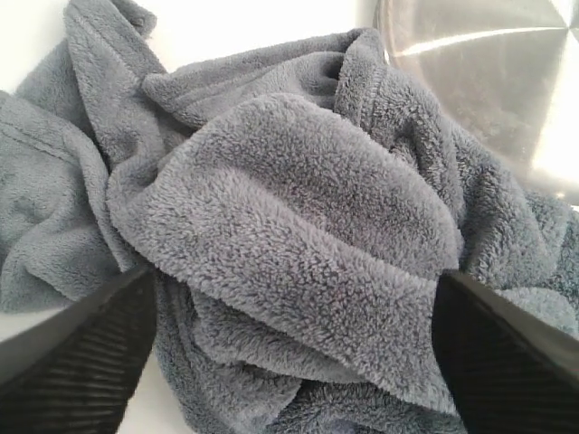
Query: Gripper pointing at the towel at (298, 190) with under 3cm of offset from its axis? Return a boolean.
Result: True
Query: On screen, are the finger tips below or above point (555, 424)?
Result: Above.
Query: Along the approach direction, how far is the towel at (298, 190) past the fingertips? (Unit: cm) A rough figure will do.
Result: 8cm.
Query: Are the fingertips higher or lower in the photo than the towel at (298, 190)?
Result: Lower.
